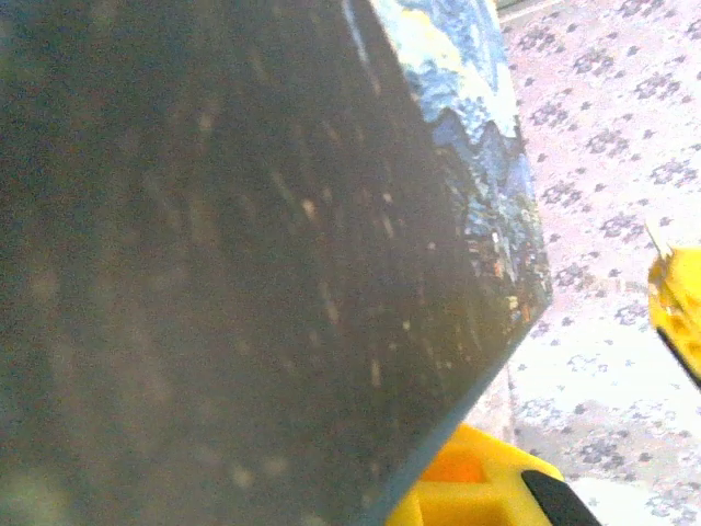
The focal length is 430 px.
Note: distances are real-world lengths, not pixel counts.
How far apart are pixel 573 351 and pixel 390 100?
0.596 meters

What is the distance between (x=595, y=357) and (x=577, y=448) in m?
0.123

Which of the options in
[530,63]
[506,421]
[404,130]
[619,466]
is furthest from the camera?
[530,63]

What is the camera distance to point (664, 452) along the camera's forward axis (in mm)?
524

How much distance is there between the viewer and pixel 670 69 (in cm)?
54.8

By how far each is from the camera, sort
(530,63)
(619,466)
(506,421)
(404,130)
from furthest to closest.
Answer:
1. (530,63)
2. (619,466)
3. (506,421)
4. (404,130)

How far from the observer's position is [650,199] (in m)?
0.549

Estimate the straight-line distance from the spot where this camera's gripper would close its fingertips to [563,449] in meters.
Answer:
0.595

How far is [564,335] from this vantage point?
0.583 m

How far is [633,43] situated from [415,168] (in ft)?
2.195

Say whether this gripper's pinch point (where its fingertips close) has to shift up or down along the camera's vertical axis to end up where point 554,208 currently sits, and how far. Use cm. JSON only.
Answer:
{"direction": "up", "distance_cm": 11.2}

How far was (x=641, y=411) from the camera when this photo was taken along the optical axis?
0.537 m

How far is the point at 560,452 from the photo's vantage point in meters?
0.574

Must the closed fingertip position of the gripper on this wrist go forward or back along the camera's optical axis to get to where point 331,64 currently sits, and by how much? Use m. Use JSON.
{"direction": "back", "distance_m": 0.029}

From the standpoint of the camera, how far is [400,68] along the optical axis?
0.078m

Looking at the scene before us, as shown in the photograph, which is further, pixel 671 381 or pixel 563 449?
pixel 563 449

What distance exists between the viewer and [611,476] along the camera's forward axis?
1.792ft

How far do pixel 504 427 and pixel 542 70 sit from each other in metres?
0.496

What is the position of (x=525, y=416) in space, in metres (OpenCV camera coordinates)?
(0.237, 0.214, 0.597)

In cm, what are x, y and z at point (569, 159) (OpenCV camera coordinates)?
(29.7, -14.5, 59.5)

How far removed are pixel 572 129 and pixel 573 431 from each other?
412 mm

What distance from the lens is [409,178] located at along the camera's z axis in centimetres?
7.7

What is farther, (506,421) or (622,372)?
(622,372)

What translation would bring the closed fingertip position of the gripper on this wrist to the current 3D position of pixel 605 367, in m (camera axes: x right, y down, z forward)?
(0.326, 0.101, 0.466)

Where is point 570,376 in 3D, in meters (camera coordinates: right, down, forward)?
(0.289, 0.152, 0.576)
